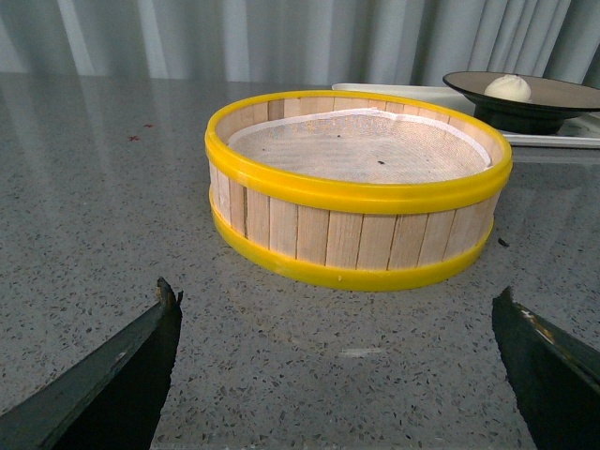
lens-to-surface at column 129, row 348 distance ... 3.0 inches
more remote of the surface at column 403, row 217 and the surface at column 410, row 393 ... the surface at column 403, row 217
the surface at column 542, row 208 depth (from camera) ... 12.5 inches
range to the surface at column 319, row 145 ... 13.5 inches
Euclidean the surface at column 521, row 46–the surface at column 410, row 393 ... 30.0 inches
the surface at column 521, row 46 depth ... 27.1 inches
